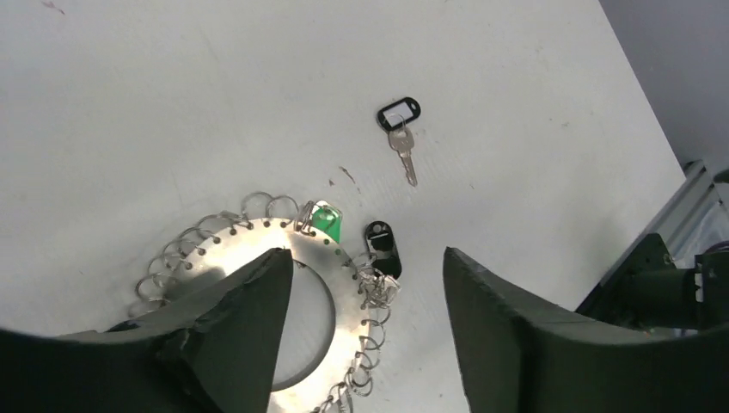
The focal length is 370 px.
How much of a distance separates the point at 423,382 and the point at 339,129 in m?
0.202

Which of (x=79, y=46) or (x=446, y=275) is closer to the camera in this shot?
(x=446, y=275)

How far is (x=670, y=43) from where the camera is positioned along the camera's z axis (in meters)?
0.537

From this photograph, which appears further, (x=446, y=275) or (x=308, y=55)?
(x=308, y=55)

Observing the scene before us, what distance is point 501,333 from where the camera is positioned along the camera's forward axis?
8.4 cm

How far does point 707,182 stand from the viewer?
1.721 feet

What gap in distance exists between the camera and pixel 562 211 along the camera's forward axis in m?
0.383

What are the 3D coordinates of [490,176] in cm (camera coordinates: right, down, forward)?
(11.4, -3.1, 34.9)

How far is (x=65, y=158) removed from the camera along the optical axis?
211 millimetres

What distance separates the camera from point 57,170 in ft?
0.682

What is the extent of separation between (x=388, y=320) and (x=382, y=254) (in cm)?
4.9

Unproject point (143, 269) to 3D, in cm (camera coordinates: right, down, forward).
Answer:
(-13.2, 3.5, 21.7)

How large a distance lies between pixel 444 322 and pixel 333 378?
0.100m

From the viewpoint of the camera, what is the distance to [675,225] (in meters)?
0.469

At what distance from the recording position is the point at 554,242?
0.369 metres

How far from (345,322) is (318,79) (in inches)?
7.27

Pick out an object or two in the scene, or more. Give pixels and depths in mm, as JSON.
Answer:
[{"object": "loose black-tagged key", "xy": [401, 136], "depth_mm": 315}, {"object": "black tag", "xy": [383, 247], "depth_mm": 282}, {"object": "green-tagged key", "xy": [327, 222], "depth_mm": 267}]

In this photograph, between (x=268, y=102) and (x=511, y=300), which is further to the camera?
(x=268, y=102)
